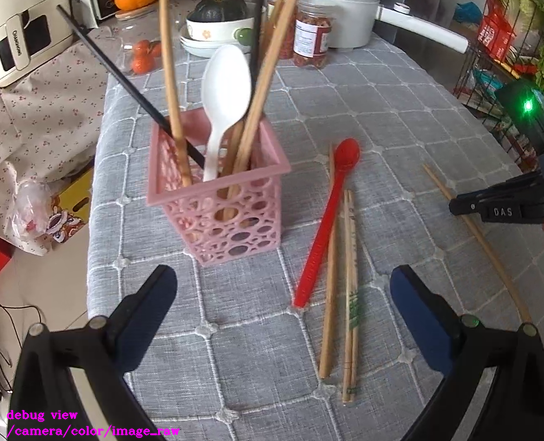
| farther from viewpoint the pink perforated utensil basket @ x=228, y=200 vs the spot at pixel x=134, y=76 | the spot at pixel x=134, y=76 |
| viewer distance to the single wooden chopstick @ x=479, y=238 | 21 centimetres |
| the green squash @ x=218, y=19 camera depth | 32 centimetres |
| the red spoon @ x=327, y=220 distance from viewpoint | 22 centimetres |
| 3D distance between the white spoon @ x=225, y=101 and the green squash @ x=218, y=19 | 32 centimetres |
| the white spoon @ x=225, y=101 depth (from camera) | 15 centimetres |
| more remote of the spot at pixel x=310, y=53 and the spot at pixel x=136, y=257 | the spot at pixel x=310, y=53 |
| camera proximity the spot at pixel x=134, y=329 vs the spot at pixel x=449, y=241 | the spot at pixel x=134, y=329 |
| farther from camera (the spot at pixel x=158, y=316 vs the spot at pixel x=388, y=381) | the spot at pixel x=388, y=381 |
